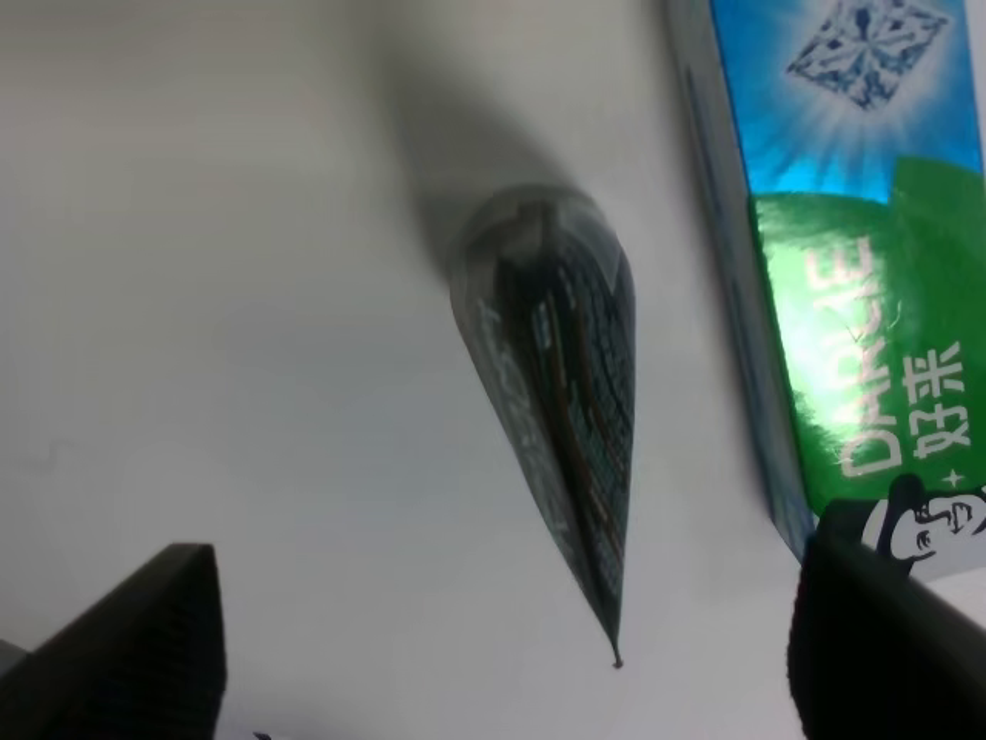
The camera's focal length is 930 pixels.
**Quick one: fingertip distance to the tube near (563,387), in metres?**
0.051 m.

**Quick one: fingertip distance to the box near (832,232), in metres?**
0.143 m.

